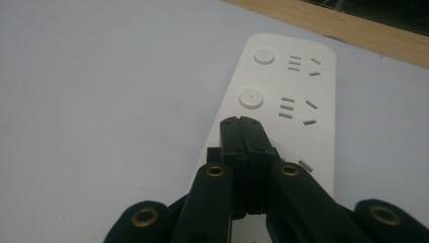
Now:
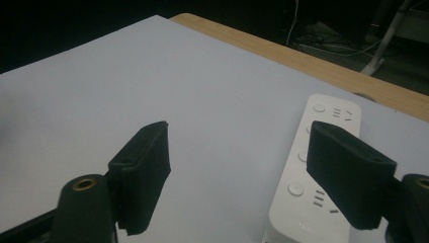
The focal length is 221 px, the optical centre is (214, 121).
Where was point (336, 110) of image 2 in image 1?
[294, 59]
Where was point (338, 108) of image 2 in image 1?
[297, 55]
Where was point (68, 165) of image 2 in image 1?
out of view
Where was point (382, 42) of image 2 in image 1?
out of view
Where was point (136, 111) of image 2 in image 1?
out of view
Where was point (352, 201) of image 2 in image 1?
on the gripper
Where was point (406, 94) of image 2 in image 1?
[389, 33]
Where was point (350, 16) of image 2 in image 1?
out of view
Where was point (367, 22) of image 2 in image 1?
out of view
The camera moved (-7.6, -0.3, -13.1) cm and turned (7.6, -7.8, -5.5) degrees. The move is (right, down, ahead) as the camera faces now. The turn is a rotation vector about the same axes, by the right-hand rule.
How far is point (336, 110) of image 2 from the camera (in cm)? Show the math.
Match in image 1: (294, 59)
Lens distortion: small
With the camera's turn undone = (294, 59) rotated by (-7.6, 7.8, 5.5) degrees = (332, 96)
Disparity in y = 96 - 110 = -14 px
Pixels from centre = 96 - 121 = -25 px
Depth = (focal length · move down - pixels from centre · move ahead) / disparity = (221 · (-0.3) - (-25) · (-13.1)) / (-14) = (-66.3 - 327.5) / (-14) = -393.8 / (-14) = 28.1 cm
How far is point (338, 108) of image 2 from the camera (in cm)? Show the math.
Match in image 1: (297, 55)
Lens distortion: small
With the camera's turn undone = (297, 55) rotated by (-7.6, 7.8, 5.5) degrees = (335, 93)
Disparity in y = 93 - 108 = -15 px
Pixels from centre = 93 - 121 = -28 px
Depth = (focal length · move down - pixels from centre · move ahead) / disparity = (221 · (-0.3) - (-28) · (-13.1)) / (-15) = (-66.3 - 366.8) / (-15) = -433.1 / (-15) = 28.9 cm
